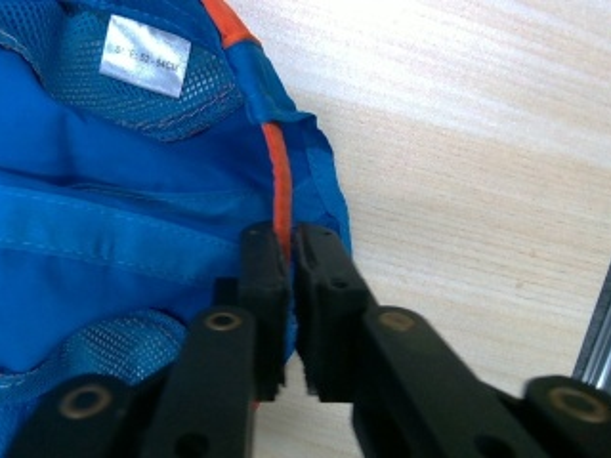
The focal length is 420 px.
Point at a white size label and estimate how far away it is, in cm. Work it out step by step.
Position in the image: (144, 54)
Endpoints: (104, 42), (185, 70)
Size in pixels = √((185 - 104)² + (70 - 42)²) = 86 px
Actual size ≈ 2.2 cm
Depth = focal length · actual size / size in pixels = 420 · 2.2 / 86 = 10.7 cm
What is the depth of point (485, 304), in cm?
14.3
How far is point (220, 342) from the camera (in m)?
0.065
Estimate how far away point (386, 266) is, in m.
0.141
